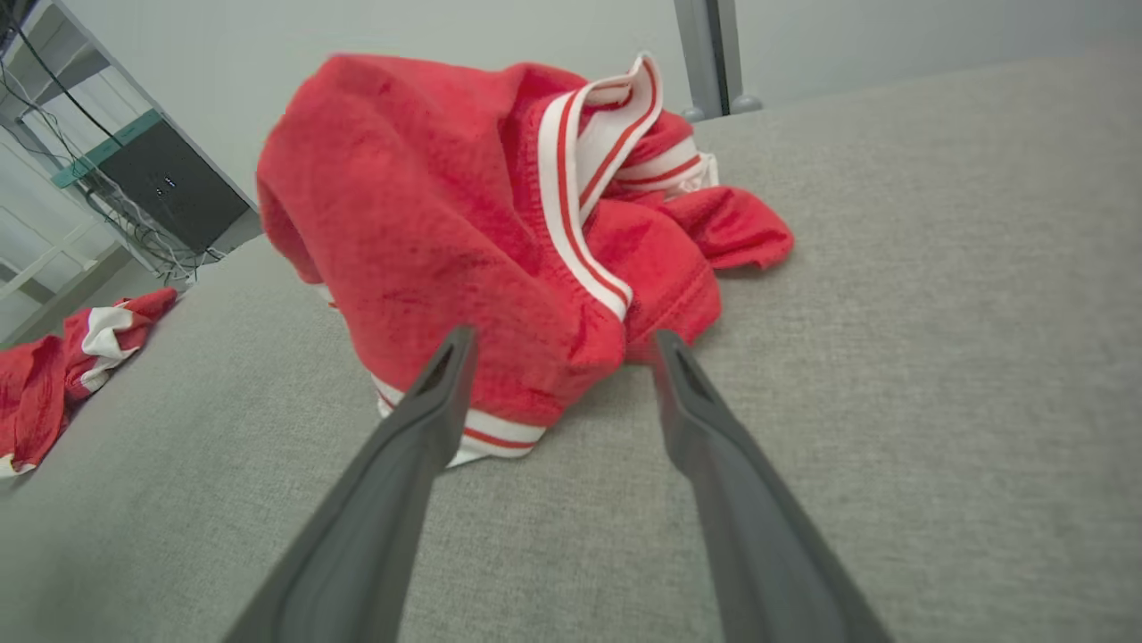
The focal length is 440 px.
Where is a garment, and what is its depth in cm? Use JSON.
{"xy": [463, 232], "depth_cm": 13.0}
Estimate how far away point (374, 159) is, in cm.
12.0
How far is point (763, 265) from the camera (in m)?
0.182
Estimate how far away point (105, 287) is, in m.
1.917
